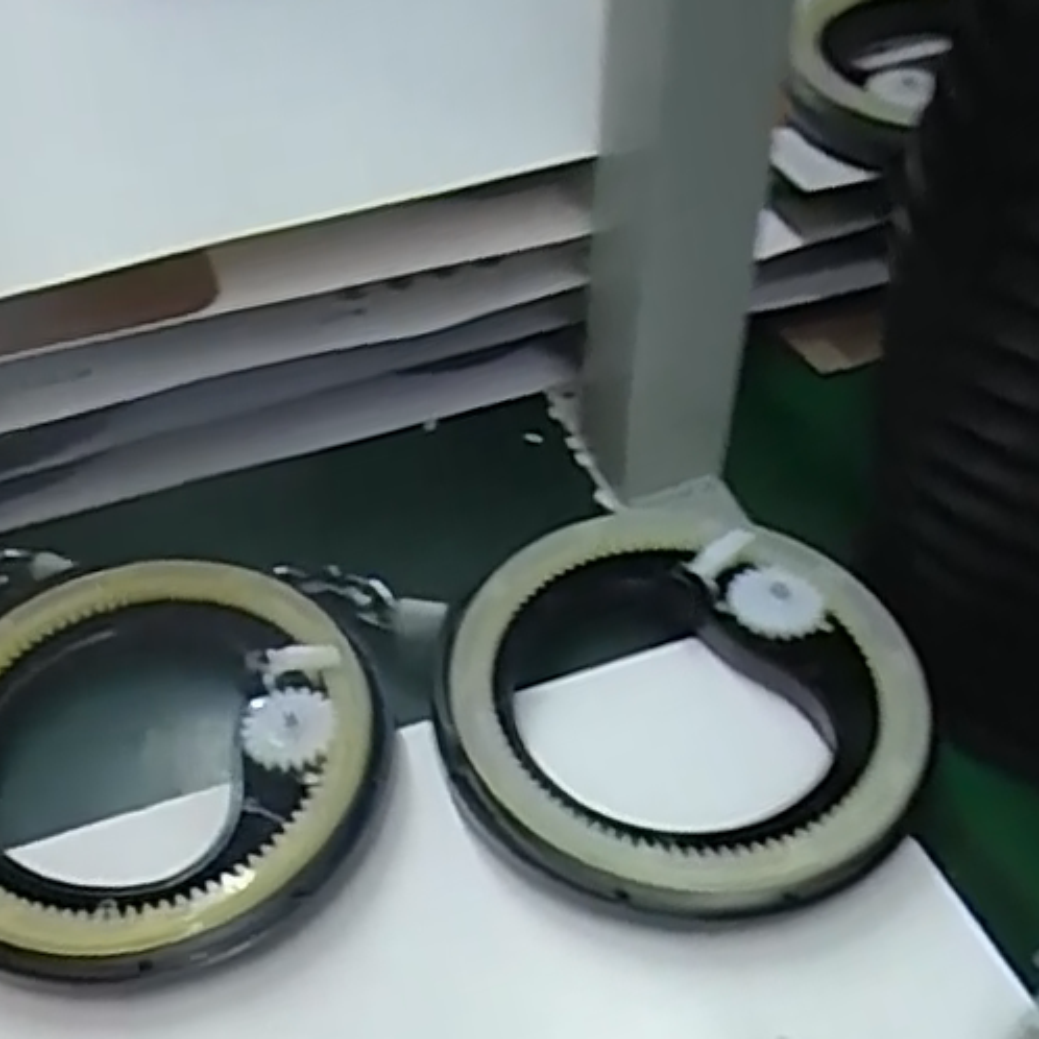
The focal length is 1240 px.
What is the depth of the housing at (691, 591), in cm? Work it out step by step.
Edges: (433, 713), (932, 713)
True size ~ 13.4 cm
Size in the image = 932 - 433 = 499 px
Depth = focal length * true size / size in the image = 1240 * 13.4 / 499 = 33.3 cm
